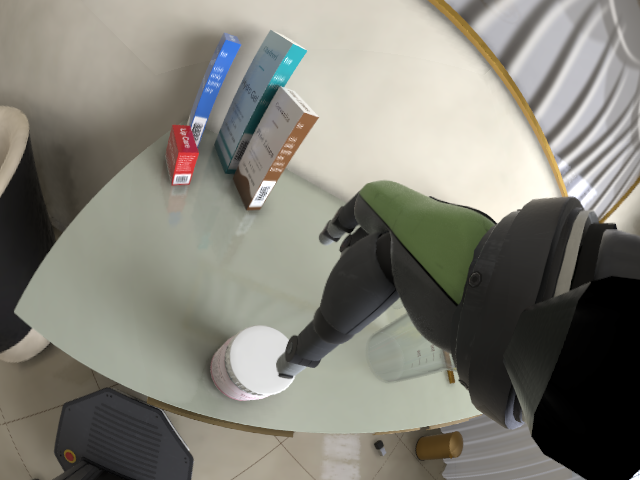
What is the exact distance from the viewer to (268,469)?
766mm

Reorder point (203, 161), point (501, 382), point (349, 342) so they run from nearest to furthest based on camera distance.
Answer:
point (501, 382)
point (349, 342)
point (203, 161)

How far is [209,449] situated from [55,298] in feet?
3.377

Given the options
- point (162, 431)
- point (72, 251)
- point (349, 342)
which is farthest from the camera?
point (162, 431)

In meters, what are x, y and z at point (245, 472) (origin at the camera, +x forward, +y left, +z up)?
(0.707, 0.338, -1.054)

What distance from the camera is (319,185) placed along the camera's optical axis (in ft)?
2.004

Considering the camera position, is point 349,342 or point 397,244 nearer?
point 397,244

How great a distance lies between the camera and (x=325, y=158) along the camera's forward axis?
1.823 feet

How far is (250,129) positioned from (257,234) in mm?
186

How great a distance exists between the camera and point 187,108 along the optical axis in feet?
1.509

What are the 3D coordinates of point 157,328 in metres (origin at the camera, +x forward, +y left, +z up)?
(0.225, 0.188, -0.102)

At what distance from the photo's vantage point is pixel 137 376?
179 millimetres

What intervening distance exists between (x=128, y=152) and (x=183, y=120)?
240 mm

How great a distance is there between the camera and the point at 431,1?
0.873 feet

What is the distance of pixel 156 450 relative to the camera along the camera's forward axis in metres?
0.455

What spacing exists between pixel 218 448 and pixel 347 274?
1203 mm

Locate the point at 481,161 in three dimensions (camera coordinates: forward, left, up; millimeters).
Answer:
(515, -421, 205)

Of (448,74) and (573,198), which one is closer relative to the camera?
(573,198)

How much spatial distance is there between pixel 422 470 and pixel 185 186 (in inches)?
83.94

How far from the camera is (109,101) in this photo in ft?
1.347

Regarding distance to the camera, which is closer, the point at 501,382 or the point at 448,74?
the point at 501,382

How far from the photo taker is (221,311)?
0.288 meters

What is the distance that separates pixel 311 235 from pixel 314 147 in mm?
213
